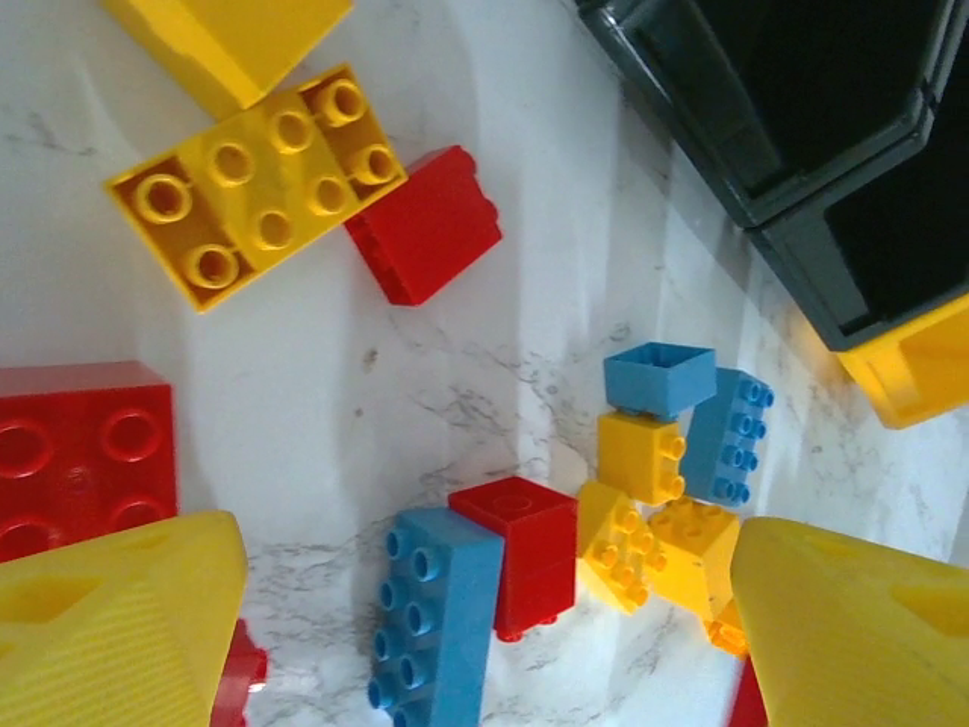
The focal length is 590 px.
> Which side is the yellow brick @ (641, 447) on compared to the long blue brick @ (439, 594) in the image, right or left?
right
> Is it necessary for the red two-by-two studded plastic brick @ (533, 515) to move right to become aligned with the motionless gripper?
no
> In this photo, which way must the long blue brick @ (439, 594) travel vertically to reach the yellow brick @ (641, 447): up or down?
up
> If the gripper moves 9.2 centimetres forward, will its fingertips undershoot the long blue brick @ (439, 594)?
no
